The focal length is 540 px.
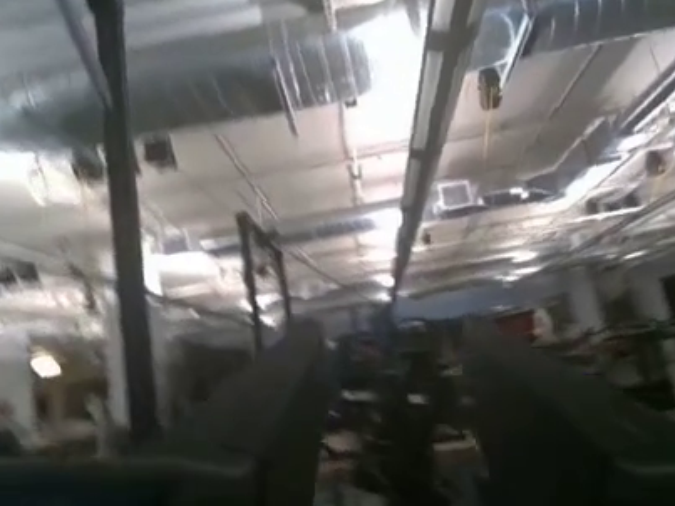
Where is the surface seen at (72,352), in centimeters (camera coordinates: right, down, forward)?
(-211.2, 79.7, 436.0)

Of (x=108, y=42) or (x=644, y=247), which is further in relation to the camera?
(x=644, y=247)

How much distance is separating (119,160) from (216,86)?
5.539 feet

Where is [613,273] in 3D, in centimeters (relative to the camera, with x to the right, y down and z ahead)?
(251.3, 19.0, 490.5)

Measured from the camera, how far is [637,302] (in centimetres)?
481.7

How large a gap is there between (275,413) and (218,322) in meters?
4.652

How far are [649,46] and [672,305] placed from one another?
2633 mm

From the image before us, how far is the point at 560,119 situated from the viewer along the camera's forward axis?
3718 mm

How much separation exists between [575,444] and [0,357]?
493.2 cm

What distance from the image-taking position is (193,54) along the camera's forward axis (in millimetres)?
2351

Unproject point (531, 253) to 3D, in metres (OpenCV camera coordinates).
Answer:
(1.790, 0.008, 4.995)

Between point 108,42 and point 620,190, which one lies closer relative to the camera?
point 108,42

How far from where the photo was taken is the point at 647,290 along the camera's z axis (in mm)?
4828

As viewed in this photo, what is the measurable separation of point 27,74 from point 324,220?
264.9cm

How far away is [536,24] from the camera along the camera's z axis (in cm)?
235.4

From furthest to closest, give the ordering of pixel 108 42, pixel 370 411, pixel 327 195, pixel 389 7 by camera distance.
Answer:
1. pixel 327 195
2. pixel 389 7
3. pixel 108 42
4. pixel 370 411

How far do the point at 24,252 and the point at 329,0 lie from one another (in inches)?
118.34

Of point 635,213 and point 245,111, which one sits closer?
point 245,111

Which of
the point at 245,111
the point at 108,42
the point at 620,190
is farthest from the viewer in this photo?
the point at 620,190

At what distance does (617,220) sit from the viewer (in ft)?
16.399

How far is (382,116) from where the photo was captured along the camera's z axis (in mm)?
3289

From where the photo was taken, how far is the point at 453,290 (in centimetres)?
498.0

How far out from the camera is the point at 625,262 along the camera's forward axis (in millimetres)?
4914
